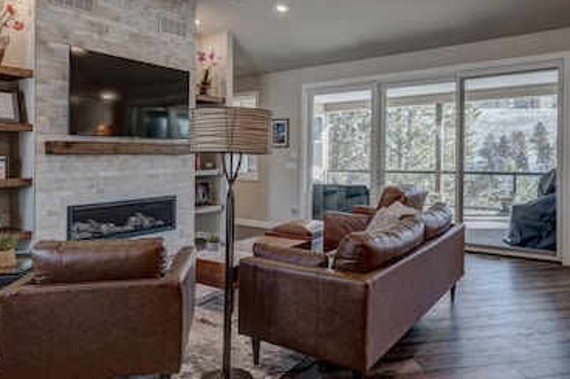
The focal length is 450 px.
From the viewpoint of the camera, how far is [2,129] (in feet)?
13.5

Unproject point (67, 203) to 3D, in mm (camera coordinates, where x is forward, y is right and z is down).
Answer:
(4607, -2191, 126)

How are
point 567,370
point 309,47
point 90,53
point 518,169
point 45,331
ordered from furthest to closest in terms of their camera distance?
point 309,47
point 518,169
point 90,53
point 567,370
point 45,331

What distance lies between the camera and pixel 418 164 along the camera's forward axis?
6.25m

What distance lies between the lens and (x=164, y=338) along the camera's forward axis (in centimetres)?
222

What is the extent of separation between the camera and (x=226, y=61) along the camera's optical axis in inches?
252

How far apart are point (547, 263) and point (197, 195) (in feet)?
15.0

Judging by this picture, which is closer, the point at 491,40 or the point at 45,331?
the point at 45,331

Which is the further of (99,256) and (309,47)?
(309,47)

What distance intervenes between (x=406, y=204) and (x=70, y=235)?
346 centimetres

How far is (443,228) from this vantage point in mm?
3370

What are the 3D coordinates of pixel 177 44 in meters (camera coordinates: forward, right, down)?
(5.57, -1.35, -1.85)

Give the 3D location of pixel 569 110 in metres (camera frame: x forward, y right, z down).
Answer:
(4.95, 3.28, -0.92)

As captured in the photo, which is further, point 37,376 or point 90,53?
point 90,53

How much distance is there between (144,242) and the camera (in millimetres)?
2262

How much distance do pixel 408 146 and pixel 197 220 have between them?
3.26 metres

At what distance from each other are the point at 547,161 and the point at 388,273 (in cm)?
399

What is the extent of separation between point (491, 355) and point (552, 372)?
13.6 inches

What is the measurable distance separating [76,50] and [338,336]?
3.94m

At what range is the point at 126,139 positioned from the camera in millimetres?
5117

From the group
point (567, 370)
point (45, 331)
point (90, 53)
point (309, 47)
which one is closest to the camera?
point (45, 331)

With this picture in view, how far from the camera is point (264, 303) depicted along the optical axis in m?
2.61

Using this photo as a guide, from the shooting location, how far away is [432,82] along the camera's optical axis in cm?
600
